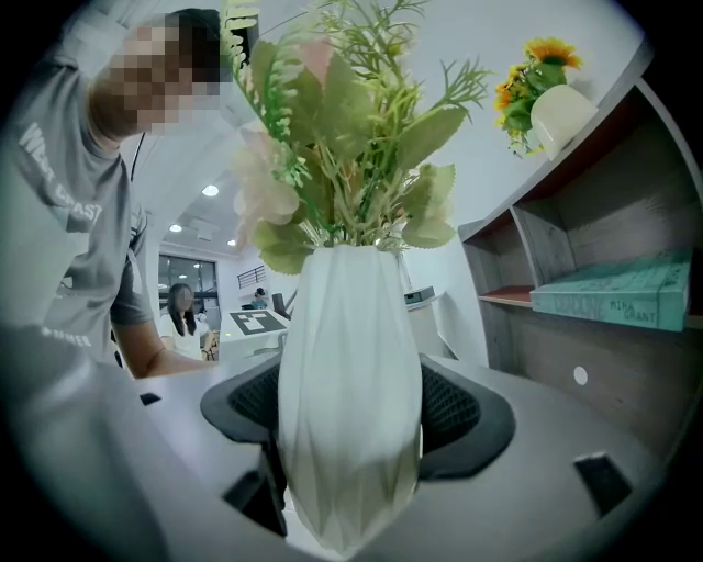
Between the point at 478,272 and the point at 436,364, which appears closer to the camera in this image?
the point at 436,364

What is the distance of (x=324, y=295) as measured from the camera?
0.083m

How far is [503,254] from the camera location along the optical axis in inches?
16.23

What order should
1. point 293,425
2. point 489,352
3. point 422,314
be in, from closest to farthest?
point 293,425 < point 489,352 < point 422,314

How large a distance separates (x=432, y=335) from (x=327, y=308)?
108.6 cm

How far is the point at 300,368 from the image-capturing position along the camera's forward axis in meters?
0.072

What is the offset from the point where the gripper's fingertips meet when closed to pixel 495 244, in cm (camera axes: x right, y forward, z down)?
(47.2, 32.6, -16.0)

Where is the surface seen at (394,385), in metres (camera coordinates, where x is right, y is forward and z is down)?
(0.021, 0.071, 0.053)

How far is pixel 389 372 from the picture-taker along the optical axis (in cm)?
7.3

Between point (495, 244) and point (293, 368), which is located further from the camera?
point (495, 244)

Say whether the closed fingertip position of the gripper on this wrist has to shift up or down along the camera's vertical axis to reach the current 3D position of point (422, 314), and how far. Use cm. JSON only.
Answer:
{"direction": "down", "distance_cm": 17.1}

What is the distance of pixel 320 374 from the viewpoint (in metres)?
0.070

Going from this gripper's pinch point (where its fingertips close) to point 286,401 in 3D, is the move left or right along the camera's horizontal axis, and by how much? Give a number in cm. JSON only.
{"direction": "left", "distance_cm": 2.5}

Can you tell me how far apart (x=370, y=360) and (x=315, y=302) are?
0.039 meters

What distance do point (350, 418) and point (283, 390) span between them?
35mm

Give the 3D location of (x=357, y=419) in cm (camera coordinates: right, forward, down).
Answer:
(0.3, 6.4, 6.7)

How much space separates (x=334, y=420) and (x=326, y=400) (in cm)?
1.1

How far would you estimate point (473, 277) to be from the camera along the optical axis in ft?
1.526

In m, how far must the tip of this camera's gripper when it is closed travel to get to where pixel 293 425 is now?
0.053

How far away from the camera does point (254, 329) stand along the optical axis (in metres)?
0.144

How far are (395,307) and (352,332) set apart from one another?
2.6 centimetres

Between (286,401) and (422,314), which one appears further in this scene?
(422,314)

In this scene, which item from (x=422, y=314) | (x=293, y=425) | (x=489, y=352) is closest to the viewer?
(x=293, y=425)

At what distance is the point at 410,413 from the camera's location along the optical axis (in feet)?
0.222

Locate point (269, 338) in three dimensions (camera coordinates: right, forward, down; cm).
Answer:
(-7.7, 14.1, 5.8)

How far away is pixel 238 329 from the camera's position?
0.135m
